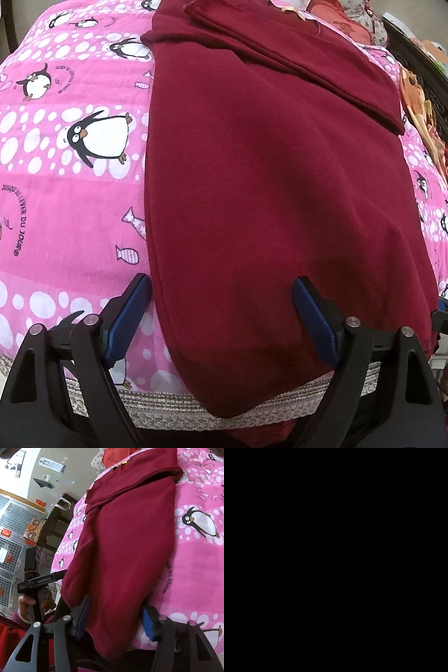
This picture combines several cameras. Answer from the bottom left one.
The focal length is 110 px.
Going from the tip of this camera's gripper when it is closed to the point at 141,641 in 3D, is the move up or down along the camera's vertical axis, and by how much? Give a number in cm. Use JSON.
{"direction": "down", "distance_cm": 3.9}

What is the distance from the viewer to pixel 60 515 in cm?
224.1

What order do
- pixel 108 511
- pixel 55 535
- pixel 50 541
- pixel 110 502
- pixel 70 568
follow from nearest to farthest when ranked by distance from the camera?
pixel 70 568, pixel 108 511, pixel 110 502, pixel 55 535, pixel 50 541

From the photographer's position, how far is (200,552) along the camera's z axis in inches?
3.25

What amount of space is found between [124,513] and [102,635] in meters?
0.211

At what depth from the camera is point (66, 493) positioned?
1588 millimetres

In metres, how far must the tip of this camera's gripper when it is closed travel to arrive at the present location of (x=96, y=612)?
0.035

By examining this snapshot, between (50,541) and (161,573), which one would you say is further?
(50,541)

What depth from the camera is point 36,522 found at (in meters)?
1.761

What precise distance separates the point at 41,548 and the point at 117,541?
2399 millimetres

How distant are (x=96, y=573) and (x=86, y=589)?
0.030 metres

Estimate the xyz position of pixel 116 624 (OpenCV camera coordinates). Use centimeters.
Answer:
(0.5, 7.0, 10.1)

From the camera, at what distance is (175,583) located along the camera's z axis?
93 mm

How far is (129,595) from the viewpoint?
0.342 feet

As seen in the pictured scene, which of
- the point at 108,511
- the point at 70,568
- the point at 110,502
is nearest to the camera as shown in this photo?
the point at 70,568

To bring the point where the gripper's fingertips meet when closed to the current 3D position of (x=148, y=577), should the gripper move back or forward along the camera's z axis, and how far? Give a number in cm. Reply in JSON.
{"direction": "back", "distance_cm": 2.0}

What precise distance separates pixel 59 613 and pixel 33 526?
2.208 meters

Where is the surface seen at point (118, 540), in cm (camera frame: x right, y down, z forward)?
(1.1, -3.3, 17.3)

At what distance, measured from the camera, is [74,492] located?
1576 mm

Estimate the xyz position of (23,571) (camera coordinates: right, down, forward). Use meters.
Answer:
(-1.929, 0.194, 1.709)

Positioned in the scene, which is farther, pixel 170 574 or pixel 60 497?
pixel 60 497

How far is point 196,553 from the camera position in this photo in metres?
0.086

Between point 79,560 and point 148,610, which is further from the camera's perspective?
point 79,560

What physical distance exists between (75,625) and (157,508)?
0.581ft

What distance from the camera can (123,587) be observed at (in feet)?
0.377

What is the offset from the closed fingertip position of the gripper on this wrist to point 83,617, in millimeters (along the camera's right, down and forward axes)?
(-27, 1, -44)

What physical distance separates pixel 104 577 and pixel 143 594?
2.88 inches
